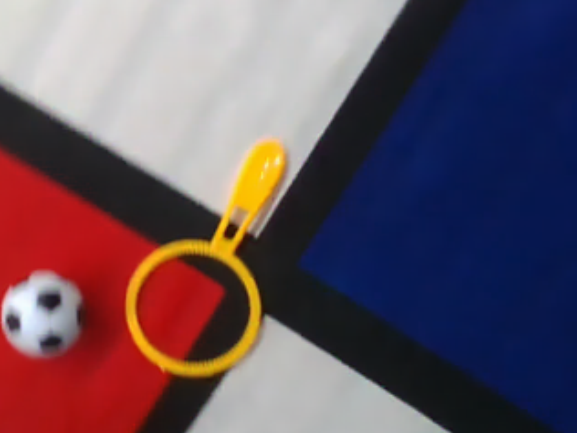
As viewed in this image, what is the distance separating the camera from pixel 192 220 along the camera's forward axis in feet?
1.178

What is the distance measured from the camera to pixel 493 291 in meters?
0.368

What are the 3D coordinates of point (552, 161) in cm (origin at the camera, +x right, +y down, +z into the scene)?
(10.9, -2.3, 36.4)

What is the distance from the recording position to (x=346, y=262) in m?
0.364

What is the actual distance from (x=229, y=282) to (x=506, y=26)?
0.515 ft

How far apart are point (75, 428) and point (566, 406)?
0.712 ft

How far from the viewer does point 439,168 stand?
36.2 cm

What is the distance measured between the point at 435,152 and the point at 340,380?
0.107m

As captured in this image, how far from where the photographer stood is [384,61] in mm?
357

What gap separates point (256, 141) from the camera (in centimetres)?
35.7

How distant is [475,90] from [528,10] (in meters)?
0.038

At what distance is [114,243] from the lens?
35.9 centimetres

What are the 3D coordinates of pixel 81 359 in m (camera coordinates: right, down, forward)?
(-0.093, 0.064, 0.363)

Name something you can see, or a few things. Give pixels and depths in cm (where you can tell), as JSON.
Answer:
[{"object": "ring", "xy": [192, 307]}, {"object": "ball", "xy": [41, 315], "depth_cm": 32.9}]

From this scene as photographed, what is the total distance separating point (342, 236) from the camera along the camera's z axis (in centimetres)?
36.3
